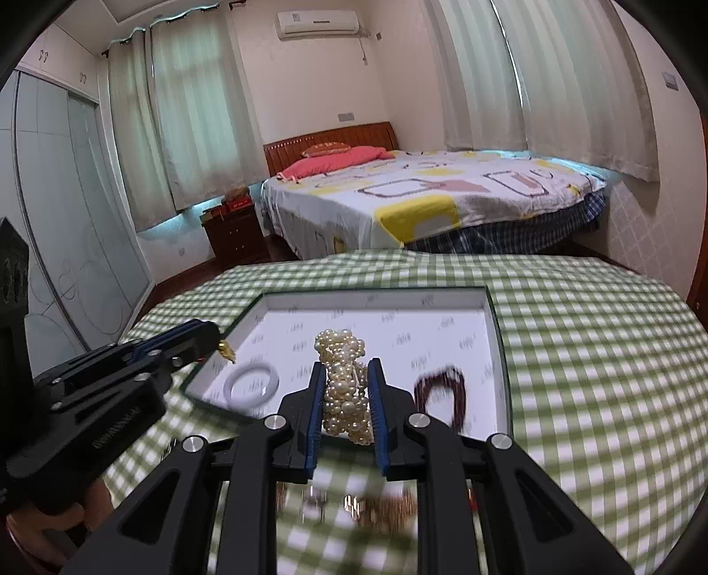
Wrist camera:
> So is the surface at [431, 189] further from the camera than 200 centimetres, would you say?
No.
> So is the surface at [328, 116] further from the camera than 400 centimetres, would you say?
No.
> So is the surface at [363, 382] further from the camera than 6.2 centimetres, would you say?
Yes.
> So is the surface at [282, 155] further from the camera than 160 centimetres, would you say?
Yes.
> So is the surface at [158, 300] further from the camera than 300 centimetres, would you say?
No.
